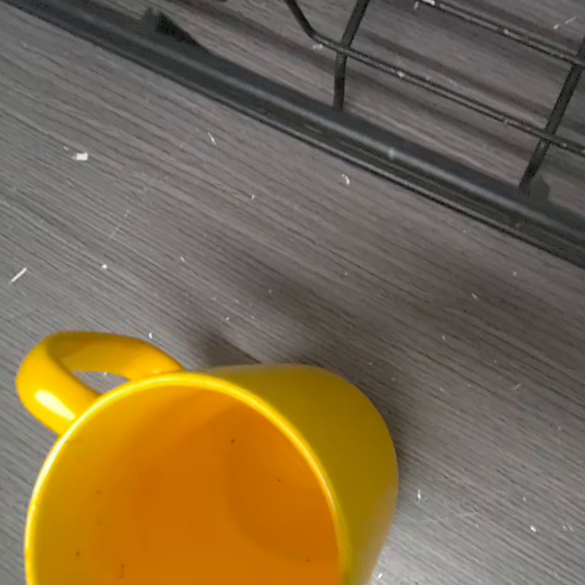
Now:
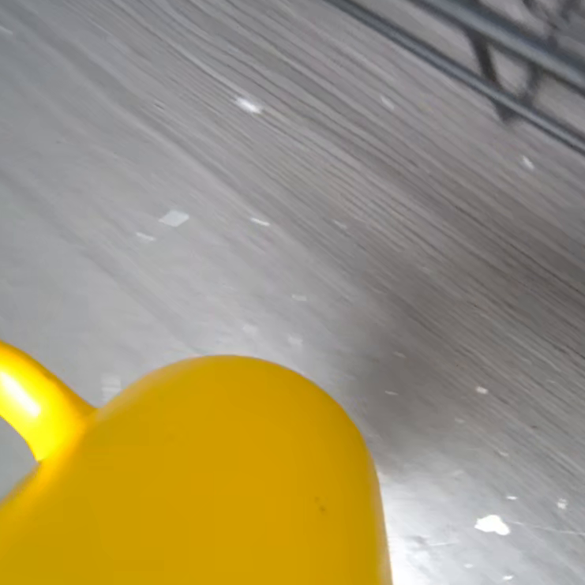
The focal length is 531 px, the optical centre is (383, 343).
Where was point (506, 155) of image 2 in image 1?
[325, 174]
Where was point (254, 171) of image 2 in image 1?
[91, 218]
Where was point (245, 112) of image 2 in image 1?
[77, 162]
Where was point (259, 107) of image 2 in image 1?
[90, 156]
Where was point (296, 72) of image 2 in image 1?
[121, 119]
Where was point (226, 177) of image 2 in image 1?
[65, 227]
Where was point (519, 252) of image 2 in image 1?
[348, 262]
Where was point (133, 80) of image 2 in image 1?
out of view
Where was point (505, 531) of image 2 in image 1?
hidden
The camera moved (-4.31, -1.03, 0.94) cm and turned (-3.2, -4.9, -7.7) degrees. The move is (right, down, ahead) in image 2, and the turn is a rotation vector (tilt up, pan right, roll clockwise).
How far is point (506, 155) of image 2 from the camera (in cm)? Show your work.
In image 1: (325, 174)
Lens distortion: small, but non-square pixels can throw off triangulation
Estimated depth ≈ 20.5 cm
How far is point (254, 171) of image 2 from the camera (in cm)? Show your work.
In image 1: (91, 218)
Lens distortion: small, but non-square pixels can throw off triangulation
Estimated depth ≈ 23.1 cm
